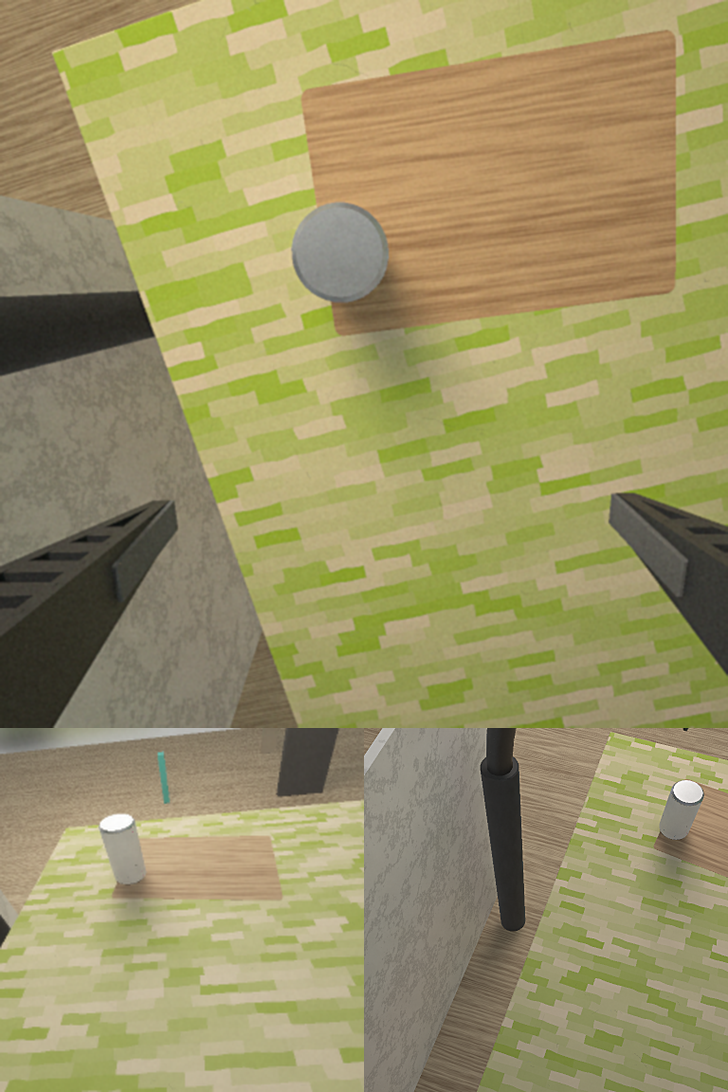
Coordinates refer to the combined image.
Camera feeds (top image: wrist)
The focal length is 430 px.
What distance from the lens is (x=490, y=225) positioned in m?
0.397

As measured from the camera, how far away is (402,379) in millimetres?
428

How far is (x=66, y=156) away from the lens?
1127mm

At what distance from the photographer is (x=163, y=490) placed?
0.876 metres

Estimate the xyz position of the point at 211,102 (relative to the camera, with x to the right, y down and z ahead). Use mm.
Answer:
(-137, -233, 385)

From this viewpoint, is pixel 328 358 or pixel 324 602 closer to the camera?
pixel 328 358

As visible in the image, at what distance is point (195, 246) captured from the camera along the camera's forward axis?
41.0 cm

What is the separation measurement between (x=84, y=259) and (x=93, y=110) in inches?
20.51

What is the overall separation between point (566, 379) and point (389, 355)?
17.5 centimetres

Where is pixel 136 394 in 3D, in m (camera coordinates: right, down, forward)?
(-0.461, 0.062, 0.874)

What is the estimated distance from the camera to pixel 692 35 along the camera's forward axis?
363 millimetres

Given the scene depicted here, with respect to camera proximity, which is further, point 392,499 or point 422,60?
point 392,499

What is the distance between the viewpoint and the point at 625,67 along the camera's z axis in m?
0.369

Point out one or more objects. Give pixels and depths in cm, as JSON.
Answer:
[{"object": "can", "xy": [339, 253], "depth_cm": 28.8}]

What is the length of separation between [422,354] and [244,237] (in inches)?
8.01

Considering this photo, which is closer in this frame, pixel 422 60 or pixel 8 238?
pixel 422 60

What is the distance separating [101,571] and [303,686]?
0.543 metres

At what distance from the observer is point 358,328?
0.419 meters
